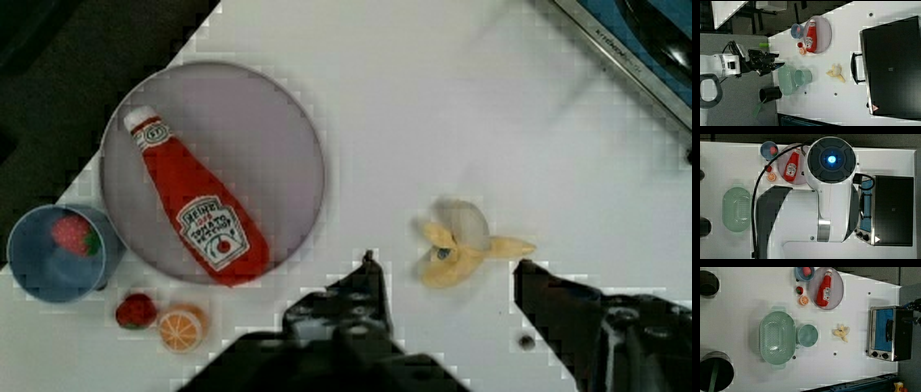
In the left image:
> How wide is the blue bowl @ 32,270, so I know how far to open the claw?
0.113 m
